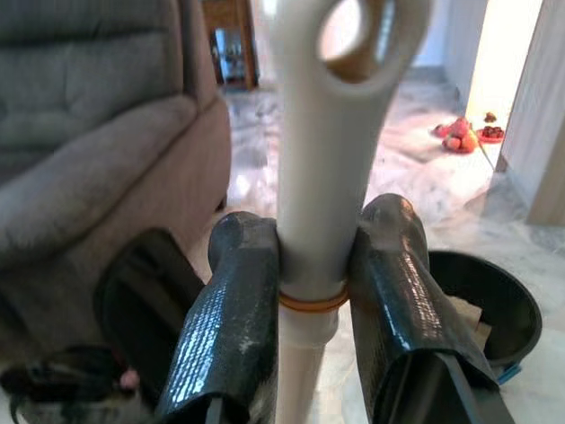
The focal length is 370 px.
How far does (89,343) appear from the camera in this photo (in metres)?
0.812

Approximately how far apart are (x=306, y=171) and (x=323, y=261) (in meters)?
0.024

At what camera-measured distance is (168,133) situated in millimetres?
947

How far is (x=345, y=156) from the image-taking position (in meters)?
0.073

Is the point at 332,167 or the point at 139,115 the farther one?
the point at 139,115

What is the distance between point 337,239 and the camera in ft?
0.274

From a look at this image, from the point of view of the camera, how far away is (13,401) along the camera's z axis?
0.800 m

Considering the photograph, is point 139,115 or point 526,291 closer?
point 526,291

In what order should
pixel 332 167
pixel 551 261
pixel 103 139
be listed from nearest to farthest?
pixel 332 167 < pixel 103 139 < pixel 551 261

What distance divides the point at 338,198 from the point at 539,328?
744mm

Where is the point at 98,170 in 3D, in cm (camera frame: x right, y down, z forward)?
(-39.5, -9.0, 78.7)

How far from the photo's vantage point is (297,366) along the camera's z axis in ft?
0.405

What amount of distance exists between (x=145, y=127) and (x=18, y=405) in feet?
2.206

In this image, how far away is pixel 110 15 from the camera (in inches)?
37.96

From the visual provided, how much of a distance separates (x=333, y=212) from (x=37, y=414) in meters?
0.972

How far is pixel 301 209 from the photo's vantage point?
8.0 cm

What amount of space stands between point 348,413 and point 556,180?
0.981m

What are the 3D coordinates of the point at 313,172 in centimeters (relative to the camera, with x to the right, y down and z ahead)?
(0.6, -0.8, 7.5)

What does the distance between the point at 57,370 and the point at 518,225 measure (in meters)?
1.442

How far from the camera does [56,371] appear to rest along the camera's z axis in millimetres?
823

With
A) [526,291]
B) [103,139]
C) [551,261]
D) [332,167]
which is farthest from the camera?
[551,261]

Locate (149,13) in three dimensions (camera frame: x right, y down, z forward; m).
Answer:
(-0.354, -0.528, 0.976)

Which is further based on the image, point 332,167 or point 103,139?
point 103,139
